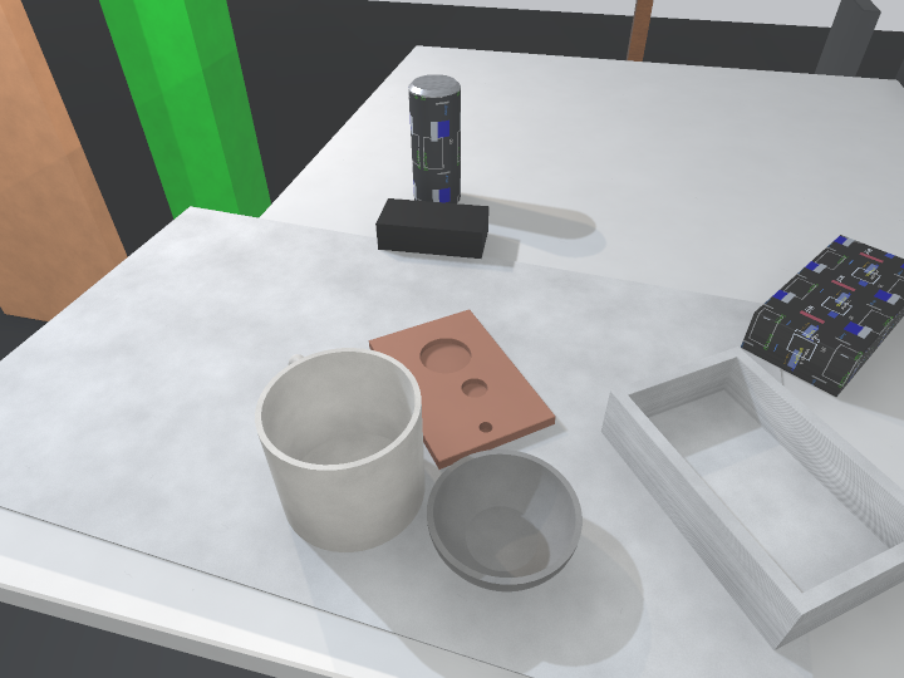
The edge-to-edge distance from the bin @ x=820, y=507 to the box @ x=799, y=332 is 5 centimetres.
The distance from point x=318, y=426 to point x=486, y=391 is 13 centimetres.
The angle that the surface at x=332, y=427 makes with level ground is 90°.
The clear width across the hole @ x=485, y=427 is 1 centimetre.
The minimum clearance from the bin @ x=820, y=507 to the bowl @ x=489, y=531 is 6 centimetres.
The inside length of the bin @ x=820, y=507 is 15 centimetres.
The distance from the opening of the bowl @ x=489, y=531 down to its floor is 3 centimetres.
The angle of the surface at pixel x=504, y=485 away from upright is 46°.
